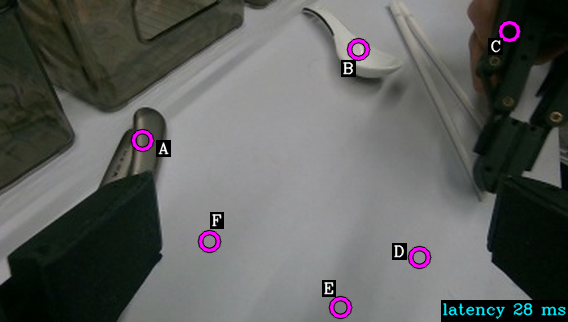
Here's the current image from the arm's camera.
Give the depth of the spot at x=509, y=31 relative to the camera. 16.5 cm.
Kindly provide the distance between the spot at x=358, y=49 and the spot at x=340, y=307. 20.0 cm.
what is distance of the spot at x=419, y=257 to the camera 16.6 cm.
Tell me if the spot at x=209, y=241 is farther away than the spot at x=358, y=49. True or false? False.
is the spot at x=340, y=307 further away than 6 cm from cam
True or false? True.
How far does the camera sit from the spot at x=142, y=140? 19.2 cm.
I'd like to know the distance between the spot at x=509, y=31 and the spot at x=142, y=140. 20.2 cm.
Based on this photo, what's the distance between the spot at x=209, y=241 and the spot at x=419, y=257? 10.4 cm.
